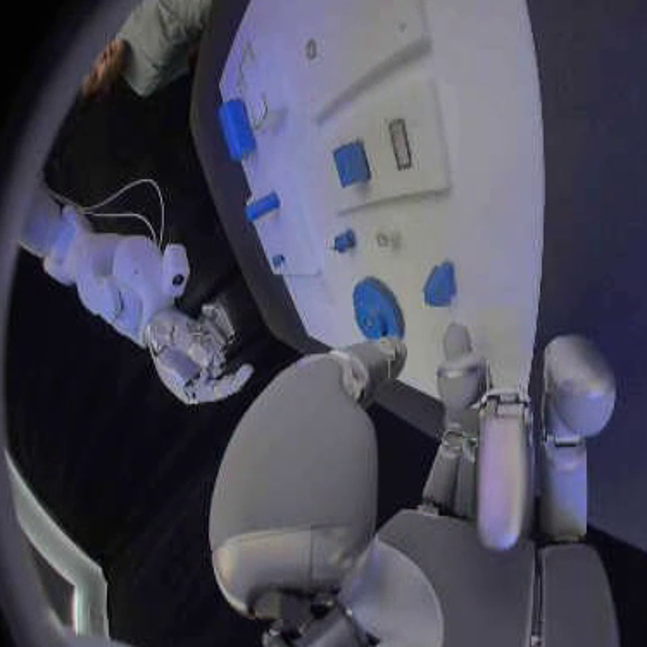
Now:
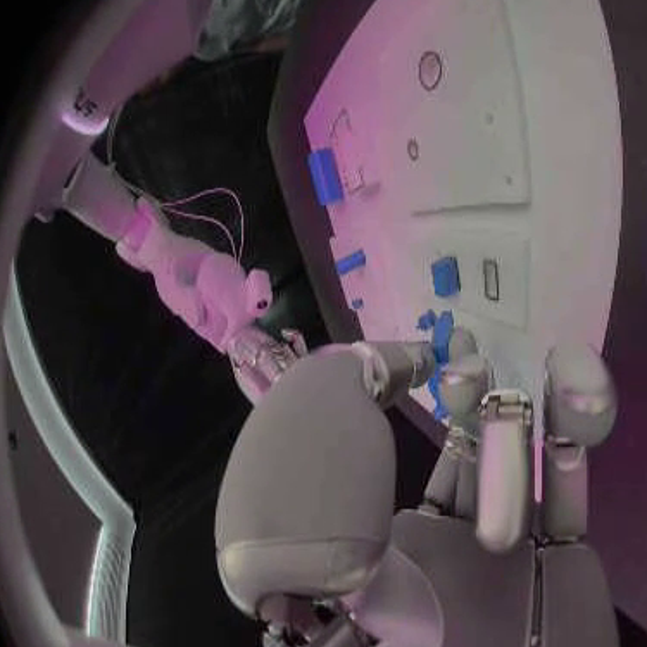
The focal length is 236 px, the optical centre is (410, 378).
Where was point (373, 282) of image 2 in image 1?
[289, 223]
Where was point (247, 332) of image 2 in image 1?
[165, 315]
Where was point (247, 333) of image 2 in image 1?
[165, 317]
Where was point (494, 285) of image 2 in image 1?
[404, 148]
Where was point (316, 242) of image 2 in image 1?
[237, 212]
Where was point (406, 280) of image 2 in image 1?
[319, 201]
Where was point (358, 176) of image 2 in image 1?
[262, 105]
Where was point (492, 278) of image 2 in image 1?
[401, 140]
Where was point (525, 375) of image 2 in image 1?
[458, 253]
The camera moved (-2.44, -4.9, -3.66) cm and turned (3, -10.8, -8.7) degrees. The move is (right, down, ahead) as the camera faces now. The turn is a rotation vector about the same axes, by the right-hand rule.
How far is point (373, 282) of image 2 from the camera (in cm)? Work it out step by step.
Match in image 1: (289, 223)
Lens distortion: too large to triangulate
Depth ~ 30.8 cm
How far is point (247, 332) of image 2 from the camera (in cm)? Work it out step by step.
Match in image 1: (165, 315)
Lens distortion: too large to triangulate
Depth ~ 30.6 cm
